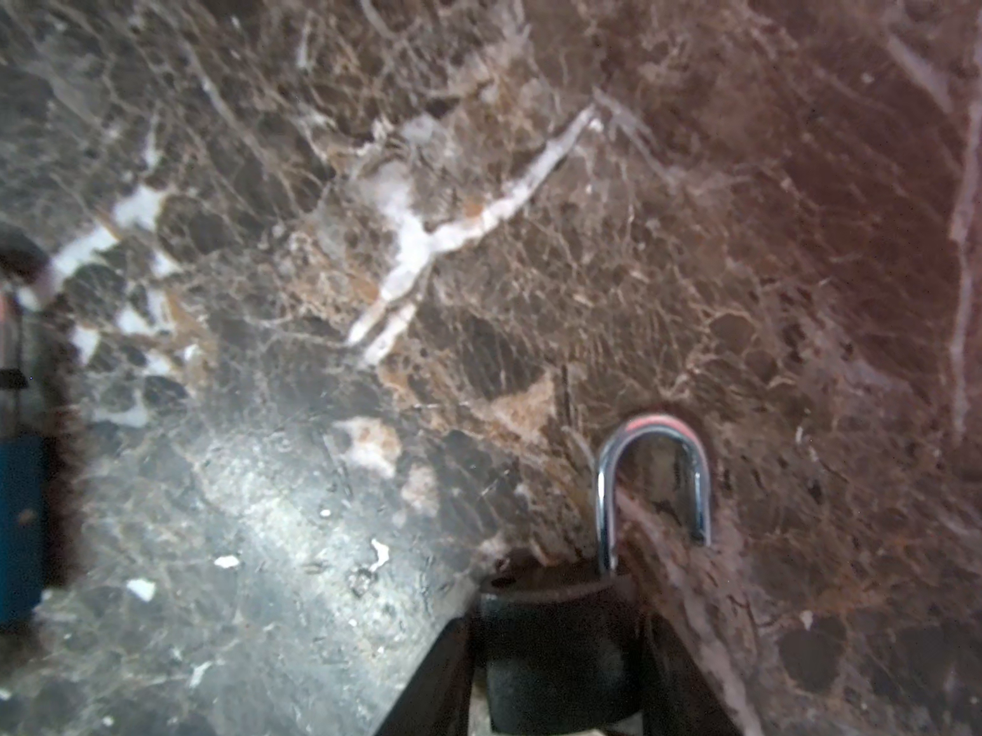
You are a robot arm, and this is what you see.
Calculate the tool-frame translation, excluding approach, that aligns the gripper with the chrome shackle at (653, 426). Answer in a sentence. It needs 2.4 centimetres to the right and 3.9 centimetres up.
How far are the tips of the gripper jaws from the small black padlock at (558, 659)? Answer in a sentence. It's 0.9 centimetres.
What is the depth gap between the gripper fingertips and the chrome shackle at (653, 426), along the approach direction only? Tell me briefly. 2.0 centimetres along the approach axis.
